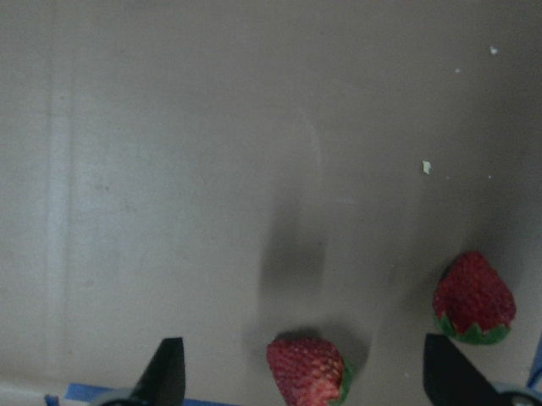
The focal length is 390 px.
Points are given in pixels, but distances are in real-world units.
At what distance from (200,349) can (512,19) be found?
7.95 inches

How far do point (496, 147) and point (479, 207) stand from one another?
27 mm

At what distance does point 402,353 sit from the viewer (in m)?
0.19

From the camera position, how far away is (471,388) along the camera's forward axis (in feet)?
0.36

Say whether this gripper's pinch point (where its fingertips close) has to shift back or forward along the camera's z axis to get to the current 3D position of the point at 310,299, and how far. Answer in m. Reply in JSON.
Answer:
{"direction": "forward", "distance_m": 0.026}

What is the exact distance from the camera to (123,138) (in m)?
0.17

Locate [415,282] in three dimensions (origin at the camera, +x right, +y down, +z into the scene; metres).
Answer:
(0.065, 0.038, 0.183)

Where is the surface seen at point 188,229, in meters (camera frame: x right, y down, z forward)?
(-0.040, 0.013, 0.180)

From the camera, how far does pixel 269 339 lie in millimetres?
191

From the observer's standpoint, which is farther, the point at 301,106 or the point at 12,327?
the point at 12,327

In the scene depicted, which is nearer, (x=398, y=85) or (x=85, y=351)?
(x=398, y=85)

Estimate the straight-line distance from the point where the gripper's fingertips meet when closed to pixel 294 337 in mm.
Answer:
31

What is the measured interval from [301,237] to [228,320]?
5.5 cm

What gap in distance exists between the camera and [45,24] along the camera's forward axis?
163 millimetres

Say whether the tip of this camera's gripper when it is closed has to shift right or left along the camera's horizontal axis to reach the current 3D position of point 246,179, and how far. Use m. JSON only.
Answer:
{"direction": "left", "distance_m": 0.024}

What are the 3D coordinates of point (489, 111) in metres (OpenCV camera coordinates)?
(0.091, -0.038, 0.166)

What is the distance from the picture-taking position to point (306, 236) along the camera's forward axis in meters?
0.18

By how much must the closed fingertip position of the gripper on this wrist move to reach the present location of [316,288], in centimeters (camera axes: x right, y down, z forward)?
(0.8, -1.8, 2.5)

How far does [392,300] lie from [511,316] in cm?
4.9

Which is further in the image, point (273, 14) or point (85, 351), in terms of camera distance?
point (85, 351)

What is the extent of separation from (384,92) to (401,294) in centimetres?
9.3

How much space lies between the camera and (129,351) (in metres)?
0.19

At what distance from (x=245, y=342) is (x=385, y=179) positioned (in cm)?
10.3

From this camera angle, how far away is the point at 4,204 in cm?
18.0

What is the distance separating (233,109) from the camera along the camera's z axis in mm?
169
